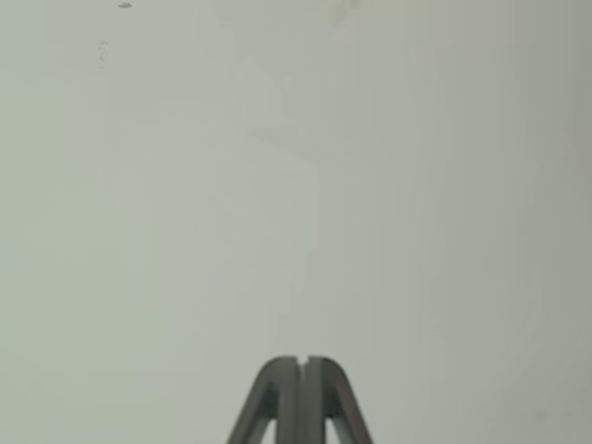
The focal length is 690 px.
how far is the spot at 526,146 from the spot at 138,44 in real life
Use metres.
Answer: The straight-line distance between the spot at 138,44 and the spot at 526,146 is 0.313 meters.
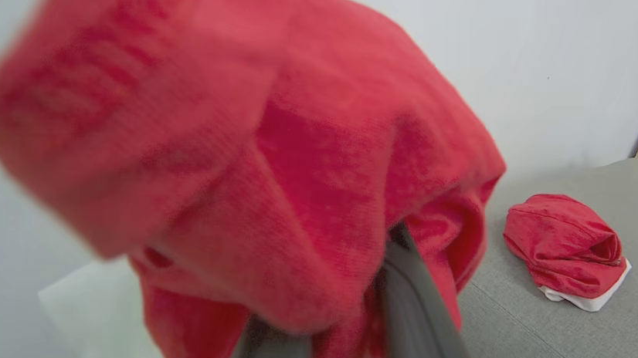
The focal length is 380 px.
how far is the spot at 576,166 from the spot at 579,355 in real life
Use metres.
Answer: The straight-line distance between the spot at 579,355 and the spot at 576,166 is 0.882 meters.
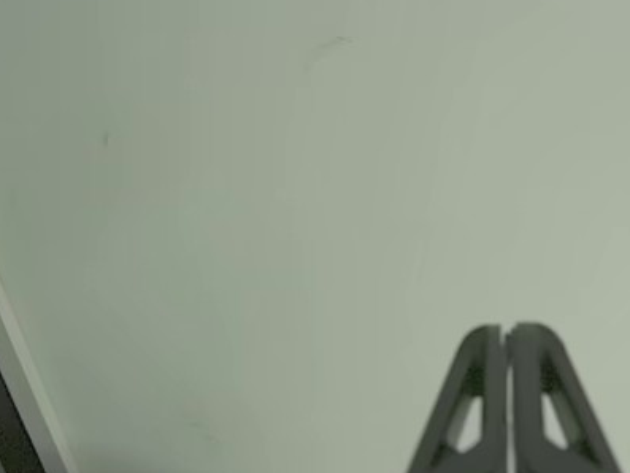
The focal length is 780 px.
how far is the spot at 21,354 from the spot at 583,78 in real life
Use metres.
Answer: The straight-line distance between the spot at 583,78 and the spot at 21,354 is 0.542 meters.
